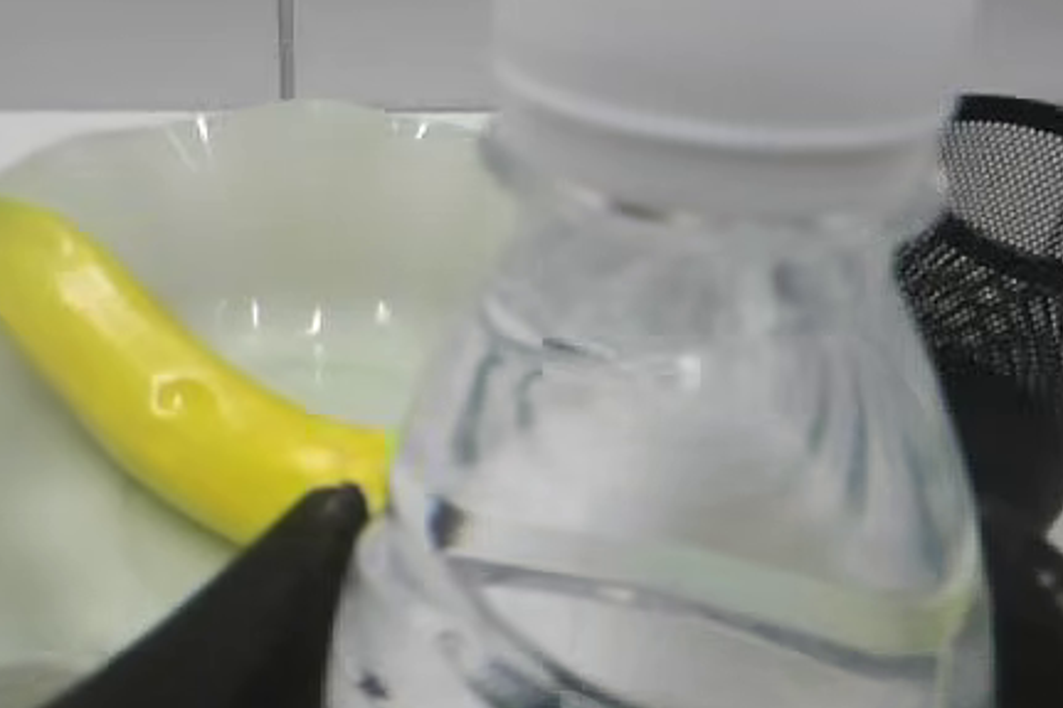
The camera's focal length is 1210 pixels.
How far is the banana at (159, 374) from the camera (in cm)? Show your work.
Actual size ≈ 3.3 cm
Edge pixels: (109, 450), (189, 332)
Size in pixels = √((189 - 109)² + (450 - 332)²) = 143 px
Depth = focal length · actual size / size in pixels = 1210 · 3.3 / 143 = 27.9 cm
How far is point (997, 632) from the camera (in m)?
0.098
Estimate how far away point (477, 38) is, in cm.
47.6
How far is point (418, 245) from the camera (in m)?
0.376
